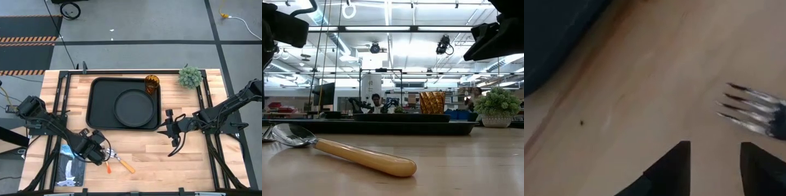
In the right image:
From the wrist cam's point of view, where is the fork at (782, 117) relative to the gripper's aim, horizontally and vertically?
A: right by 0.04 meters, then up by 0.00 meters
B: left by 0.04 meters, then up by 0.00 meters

A

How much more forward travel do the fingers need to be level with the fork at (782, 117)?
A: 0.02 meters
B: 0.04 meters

B

